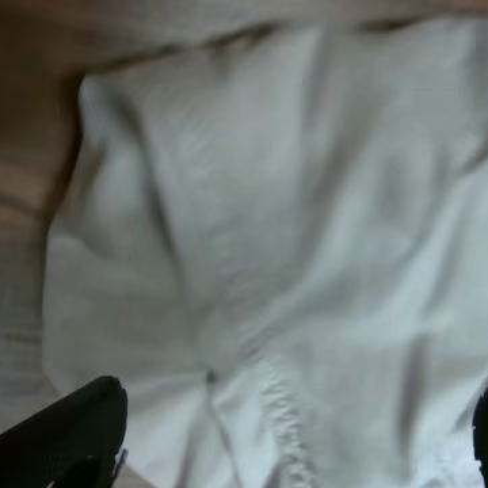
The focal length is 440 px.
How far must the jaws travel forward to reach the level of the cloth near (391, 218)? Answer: Approx. 97mm.
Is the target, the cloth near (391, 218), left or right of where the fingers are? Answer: Right.
